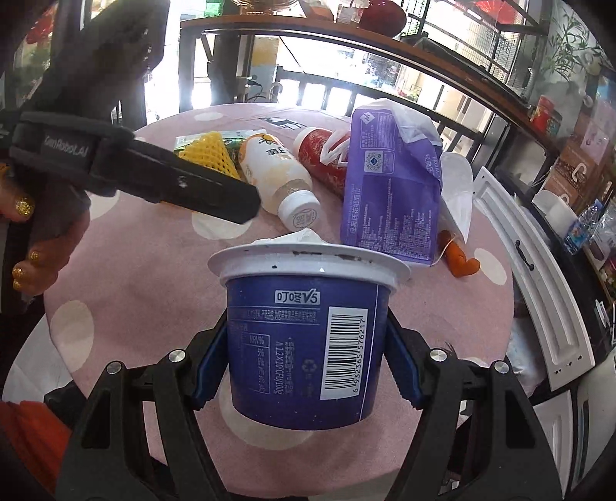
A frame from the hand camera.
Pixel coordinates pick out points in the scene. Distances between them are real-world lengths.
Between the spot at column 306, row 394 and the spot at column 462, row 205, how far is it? I'd say 32.6 cm.
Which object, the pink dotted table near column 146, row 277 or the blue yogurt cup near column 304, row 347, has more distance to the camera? The pink dotted table is further.
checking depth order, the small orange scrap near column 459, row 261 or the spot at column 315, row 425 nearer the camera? That's the spot at column 315, row 425.
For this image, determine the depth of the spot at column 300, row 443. Approximately 11.6 cm.
